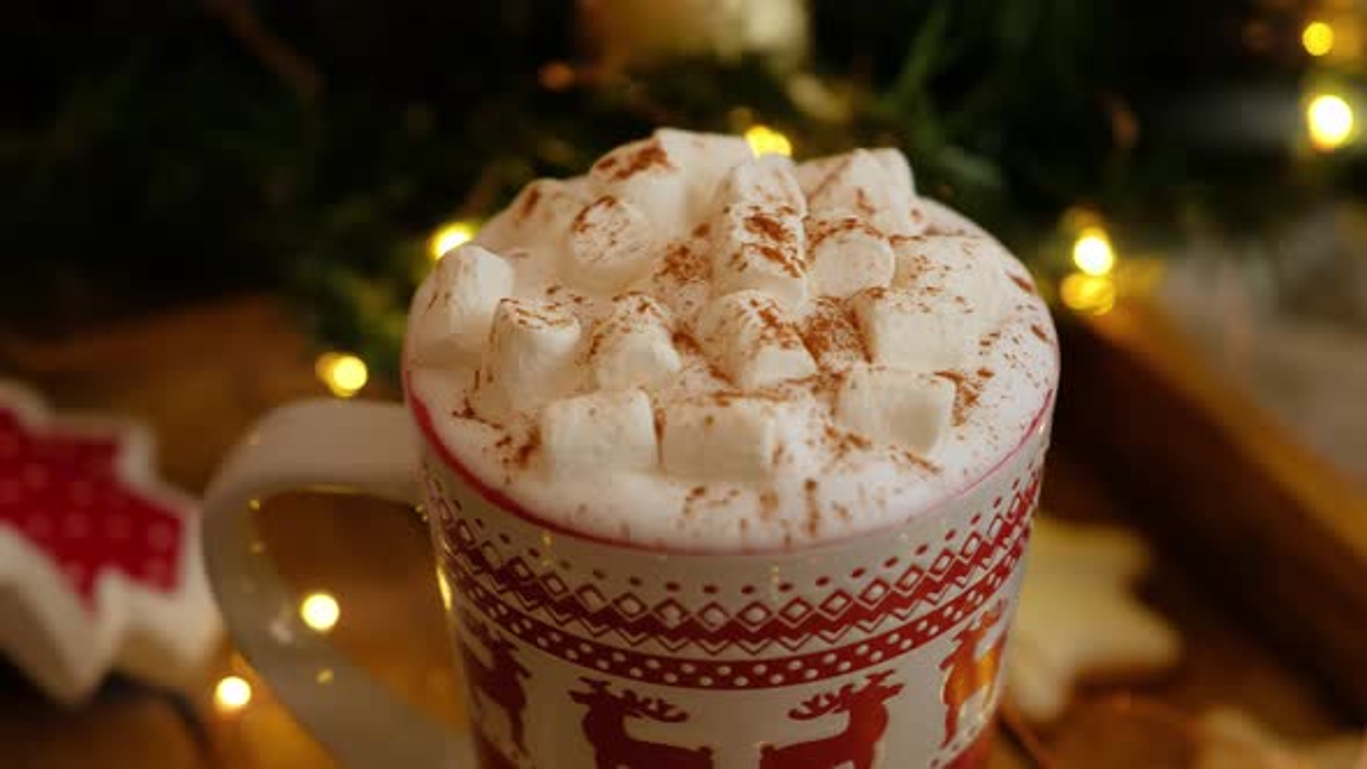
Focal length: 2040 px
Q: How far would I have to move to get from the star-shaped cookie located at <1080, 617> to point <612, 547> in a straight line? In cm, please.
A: 20.7 centimeters
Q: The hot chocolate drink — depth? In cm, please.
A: 25.0 centimeters
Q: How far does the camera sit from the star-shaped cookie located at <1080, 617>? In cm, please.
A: 42.4 centimeters
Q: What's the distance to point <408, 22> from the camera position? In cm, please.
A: 48.4 centimeters
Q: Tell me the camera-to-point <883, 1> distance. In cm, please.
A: 46.3 centimeters
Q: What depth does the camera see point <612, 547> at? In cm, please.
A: 24.0 centimeters
